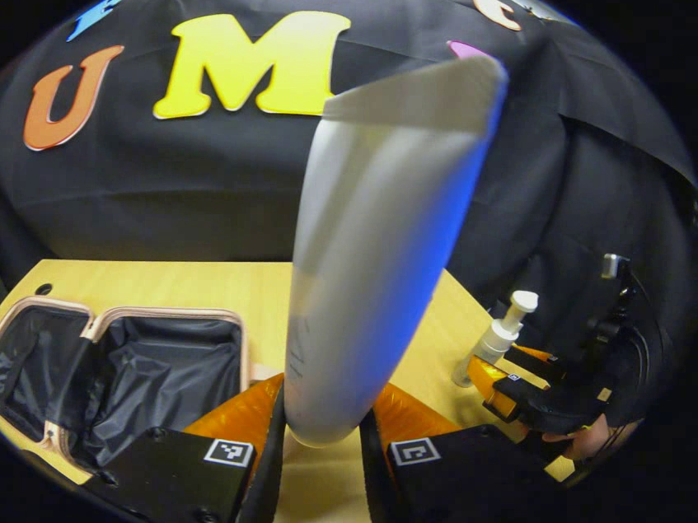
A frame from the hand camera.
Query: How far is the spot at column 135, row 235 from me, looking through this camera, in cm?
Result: 42.4 cm
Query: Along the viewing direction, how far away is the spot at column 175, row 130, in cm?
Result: 34.5 cm
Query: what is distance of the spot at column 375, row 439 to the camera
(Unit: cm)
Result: 7.5 cm
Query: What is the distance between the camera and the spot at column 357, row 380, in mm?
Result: 69 mm
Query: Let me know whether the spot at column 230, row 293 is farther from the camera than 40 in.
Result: Nope
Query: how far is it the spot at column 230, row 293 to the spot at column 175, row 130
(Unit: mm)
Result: 367 mm
